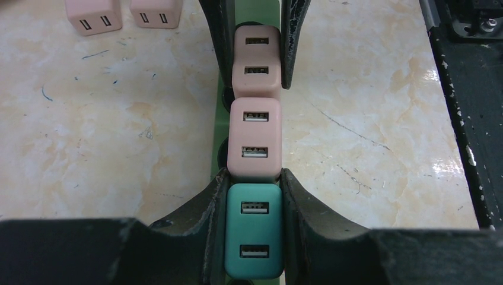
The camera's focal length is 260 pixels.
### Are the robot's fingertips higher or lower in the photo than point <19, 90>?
Lower.

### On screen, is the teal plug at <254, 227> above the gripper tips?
No.

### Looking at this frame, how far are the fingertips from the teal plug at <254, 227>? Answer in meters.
0.043 m.

